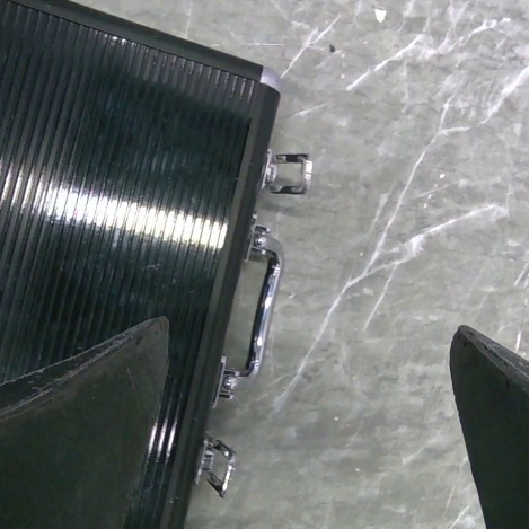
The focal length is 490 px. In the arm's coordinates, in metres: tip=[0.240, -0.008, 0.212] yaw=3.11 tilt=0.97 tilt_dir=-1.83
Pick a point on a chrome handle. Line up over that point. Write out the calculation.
Chrome handle: at (265, 306)
Going straight down, the gripper lands at: (231, 310)
Gap right in the image ~ 0.023 m
Gap up in the image ~ 0.004 m
Image right, in the arm's axes = (cos(yaw), sin(yaw)) = (cos(3.11), sin(3.11)) = (-1.000, 0.032)
Image up, in the arm's axes = (-sin(yaw), cos(yaw)) = (-0.032, -1.000)
Move = gap right * image right + gap up * image up = 0.023 * (-1.000, 0.032) + 0.004 * (-0.032, -1.000) = (-0.023, -0.003) m
Goal = tip + move = (0.240, -0.008) + (-0.023, -0.003) = (0.217, -0.011) m
Length of the move = sqrt((-0.023)**2 + (-0.003)**2) = 0.023 m
Lined up already (within 0.02 m)? 0.023 >= 0.02, so no
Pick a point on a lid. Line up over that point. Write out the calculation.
Lid: at (42, 213)
Going straight down, the gripper lands at: (231, 310)
Gap right in the image ~ -0.107 m
Gap up in the image ~ 0.053 m
Image right, in the arm's axes = (cos(yaw), sin(yaw)) = (cos(3.11), sin(3.11)) = (-1.000, 0.032)
Image up, in the arm's axes = (-sin(yaw), cos(yaw)) = (-0.032, -1.000)
Move = gap right * image right + gap up * image up = -0.107 * (-1.000, 0.032) + 0.053 * (-0.032, -1.000) = (0.105, -0.056) m
Goal = tip + move = (0.240, -0.008) + (0.105, -0.056) = (0.345, -0.064) m
Length of the move = sqrt(0.105**2 + (-0.056)**2) = 0.119 m
Lined up already (within 0.02 m)? 0.119 >= 0.02, so no
